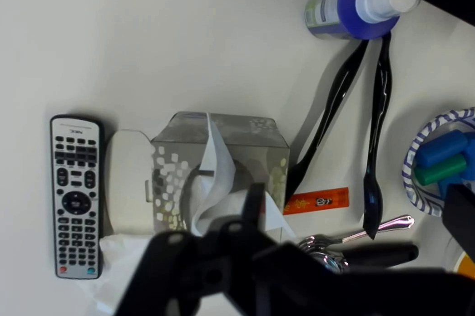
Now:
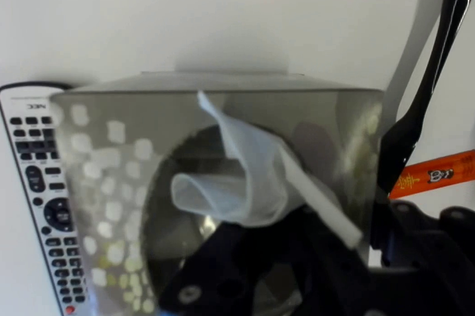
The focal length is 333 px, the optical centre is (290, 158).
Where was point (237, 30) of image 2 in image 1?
[197, 95]
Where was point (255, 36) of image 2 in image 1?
[209, 100]
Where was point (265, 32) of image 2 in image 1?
[215, 99]
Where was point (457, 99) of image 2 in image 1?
[337, 155]
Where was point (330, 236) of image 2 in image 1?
on the gripper
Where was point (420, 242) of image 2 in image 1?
on the gripper
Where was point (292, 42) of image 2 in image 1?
[233, 107]
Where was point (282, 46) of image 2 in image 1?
[226, 109]
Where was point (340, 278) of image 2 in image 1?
on the gripper
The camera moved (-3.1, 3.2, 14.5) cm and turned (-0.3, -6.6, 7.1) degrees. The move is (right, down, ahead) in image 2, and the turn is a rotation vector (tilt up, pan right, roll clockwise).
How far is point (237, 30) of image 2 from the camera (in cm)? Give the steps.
Match in image 1: (197, 95)
Lens distortion: small
Corrected for the turn = (197, 95) rotated by (0.3, 6.6, -7.1) degrees = (230, 104)
Parallax in y = 104 - 30 = 74 px
Pixels from centre = 104 - 158 = -54 px
Depth = (focal length * move down - pixels from centre * move ahead) / parallax = (333 * 3.2 - (-54) * 14.5) / 74 = (1065.6 - (-783)) / 74 = 1848.6 / 74 = 25.0 cm
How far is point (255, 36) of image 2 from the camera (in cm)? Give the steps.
Match in image 1: (209, 100)
Lens distortion: small
Corrected for the turn = (209, 100) rotated by (0.3, 6.6, -7.1) degrees = (242, 107)
Parallax in y = 107 - 36 = 71 px
Pixels from centre = 107 - 158 = -51 px
Depth = (focal length * move down - pixels from centre * move ahead) / parallax = (333 * 3.2 - (-51) * 14.5) / 71 = (1065.6 - (-739.5)) / 71 = 1805.1 / 71 = 25.4 cm
